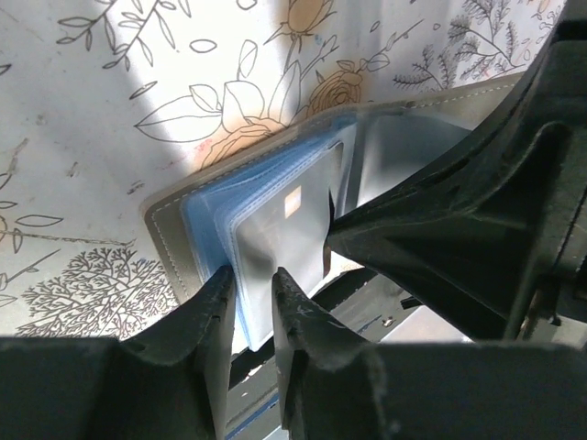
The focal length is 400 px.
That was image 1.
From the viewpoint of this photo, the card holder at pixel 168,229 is 0.125 m away.
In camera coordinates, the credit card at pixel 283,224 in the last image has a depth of 0.146 m.
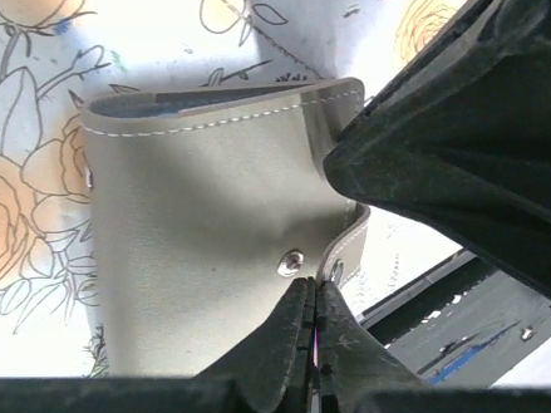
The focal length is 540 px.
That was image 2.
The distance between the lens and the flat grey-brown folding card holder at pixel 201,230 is 0.134 m.
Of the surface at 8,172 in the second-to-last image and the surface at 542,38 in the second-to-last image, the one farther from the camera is the surface at 542,38 in the second-to-last image.
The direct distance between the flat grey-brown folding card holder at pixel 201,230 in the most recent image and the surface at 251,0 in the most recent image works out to 0.057 m.
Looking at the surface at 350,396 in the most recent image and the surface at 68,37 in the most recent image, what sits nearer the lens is the surface at 350,396 in the most recent image.
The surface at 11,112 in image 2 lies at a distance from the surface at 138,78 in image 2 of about 0.028 m.
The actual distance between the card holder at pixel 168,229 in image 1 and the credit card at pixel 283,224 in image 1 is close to 0.042 m.
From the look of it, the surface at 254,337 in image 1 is 0.175 m from the camera.
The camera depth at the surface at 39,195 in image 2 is 0.130 m.
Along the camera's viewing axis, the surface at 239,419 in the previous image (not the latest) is 0.266 m out.
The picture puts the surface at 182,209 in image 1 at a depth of 0.124 m.
